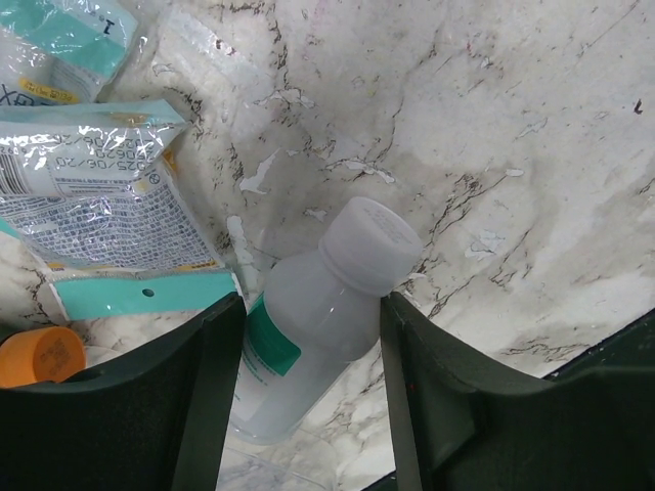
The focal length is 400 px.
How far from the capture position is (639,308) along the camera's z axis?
0.592ft

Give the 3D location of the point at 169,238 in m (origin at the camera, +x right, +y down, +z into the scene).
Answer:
(-0.056, -0.004, 0.139)

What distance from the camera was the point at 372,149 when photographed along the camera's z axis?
0.455 feet

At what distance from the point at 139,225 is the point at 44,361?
73mm

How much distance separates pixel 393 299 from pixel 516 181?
64 millimetres

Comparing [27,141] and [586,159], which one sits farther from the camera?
[586,159]

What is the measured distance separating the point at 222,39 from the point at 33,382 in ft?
0.460

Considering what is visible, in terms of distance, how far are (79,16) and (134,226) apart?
61 millimetres

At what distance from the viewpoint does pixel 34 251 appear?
0.483 ft

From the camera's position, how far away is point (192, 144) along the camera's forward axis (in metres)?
0.137

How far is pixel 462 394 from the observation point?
0.060 m

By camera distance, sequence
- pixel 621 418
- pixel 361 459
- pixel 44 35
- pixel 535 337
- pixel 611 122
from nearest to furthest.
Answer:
pixel 621 418, pixel 44 35, pixel 611 122, pixel 535 337, pixel 361 459

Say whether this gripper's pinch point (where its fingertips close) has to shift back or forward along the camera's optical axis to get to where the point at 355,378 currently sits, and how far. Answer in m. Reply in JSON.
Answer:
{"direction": "forward", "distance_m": 0.054}

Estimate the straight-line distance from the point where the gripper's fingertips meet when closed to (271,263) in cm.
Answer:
2.6

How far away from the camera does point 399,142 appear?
0.138 metres

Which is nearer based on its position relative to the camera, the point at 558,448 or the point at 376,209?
the point at 558,448

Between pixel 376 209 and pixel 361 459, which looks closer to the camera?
pixel 376 209

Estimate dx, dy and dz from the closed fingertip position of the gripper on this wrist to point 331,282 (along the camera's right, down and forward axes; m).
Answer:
(0.007, -0.009, -0.031)

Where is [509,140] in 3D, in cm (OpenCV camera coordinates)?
(6.1, -3.8, 13.8)

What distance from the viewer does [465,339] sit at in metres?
0.189

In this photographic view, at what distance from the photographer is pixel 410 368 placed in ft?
0.315

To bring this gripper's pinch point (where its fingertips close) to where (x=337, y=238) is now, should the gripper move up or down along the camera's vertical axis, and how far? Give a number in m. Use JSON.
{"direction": "up", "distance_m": 0.022}

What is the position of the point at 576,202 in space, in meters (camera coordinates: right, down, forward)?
(0.093, -0.019, 0.151)

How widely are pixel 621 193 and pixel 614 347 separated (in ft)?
0.288

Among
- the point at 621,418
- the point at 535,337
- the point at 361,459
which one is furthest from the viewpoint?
the point at 361,459

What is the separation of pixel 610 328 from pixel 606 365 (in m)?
0.028

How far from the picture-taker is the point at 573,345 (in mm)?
193
